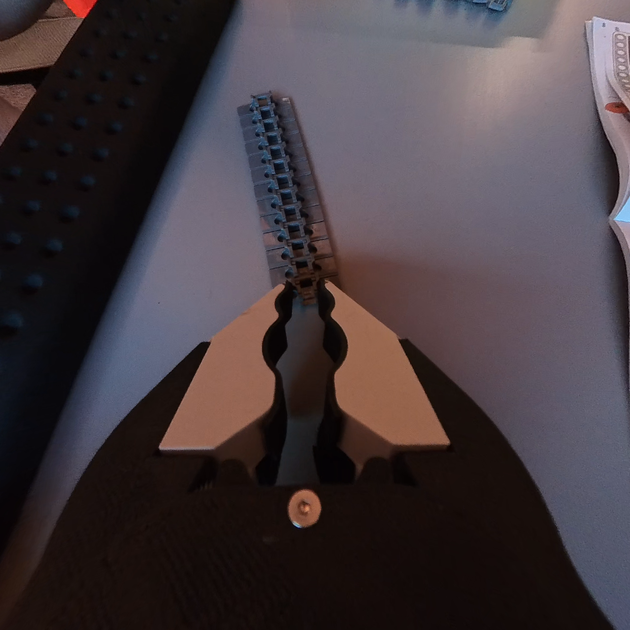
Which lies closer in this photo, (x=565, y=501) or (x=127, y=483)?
(x=127, y=483)

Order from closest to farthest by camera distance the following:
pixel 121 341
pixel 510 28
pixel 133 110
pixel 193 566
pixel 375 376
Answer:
pixel 193 566, pixel 375 376, pixel 121 341, pixel 133 110, pixel 510 28

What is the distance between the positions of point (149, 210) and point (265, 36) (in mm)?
179

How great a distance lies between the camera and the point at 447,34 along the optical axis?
22.0 cm

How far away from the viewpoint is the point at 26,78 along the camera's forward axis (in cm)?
35.9

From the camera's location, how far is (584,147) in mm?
184

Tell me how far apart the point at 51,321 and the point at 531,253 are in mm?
255

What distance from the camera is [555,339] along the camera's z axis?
14.8cm

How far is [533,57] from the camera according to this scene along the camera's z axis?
21.0 centimetres

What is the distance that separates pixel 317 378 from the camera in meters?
0.145

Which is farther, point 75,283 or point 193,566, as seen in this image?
point 75,283

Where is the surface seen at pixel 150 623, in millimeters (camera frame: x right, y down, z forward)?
(-22, 42, 39)

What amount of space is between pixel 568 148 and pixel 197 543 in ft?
0.883

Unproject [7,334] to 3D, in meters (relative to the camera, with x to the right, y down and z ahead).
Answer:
(-0.147, 0.009, 0.132)

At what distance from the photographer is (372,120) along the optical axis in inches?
7.71

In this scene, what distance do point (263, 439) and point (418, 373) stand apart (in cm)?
4.7

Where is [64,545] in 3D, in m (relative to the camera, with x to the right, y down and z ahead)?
(-0.043, 0.040, 0.049)

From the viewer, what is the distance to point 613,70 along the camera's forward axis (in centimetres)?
20.0

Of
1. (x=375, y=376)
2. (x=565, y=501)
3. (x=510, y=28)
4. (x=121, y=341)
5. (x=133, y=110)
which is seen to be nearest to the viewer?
(x=375, y=376)

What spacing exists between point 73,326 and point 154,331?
0.037m

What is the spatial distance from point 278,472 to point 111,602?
9.8 centimetres

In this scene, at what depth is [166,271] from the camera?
0.164 meters
